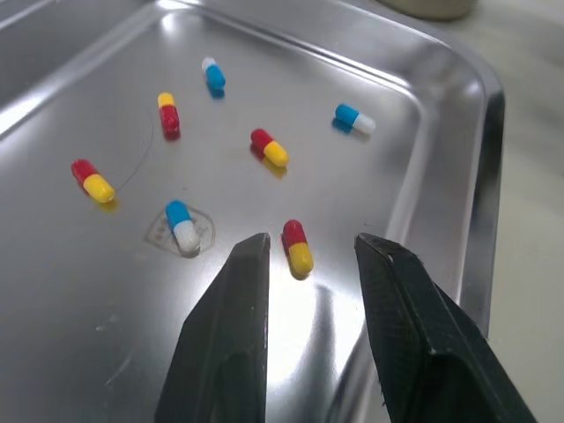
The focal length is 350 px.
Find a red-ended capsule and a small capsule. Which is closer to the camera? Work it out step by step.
Red-ended capsule: pixel (294, 237), depth: about 12.3 cm
Small capsule: pixel (263, 141), depth: about 14.5 cm
Depths: 12.3 < 14.5
Closer to the camera: red-ended capsule
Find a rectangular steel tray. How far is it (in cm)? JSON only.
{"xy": [142, 48], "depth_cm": 17.5}
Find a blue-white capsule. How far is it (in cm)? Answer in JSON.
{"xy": [182, 228], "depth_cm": 11.9}
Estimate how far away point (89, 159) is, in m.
0.136
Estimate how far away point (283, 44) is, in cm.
19.4
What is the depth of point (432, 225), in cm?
13.0
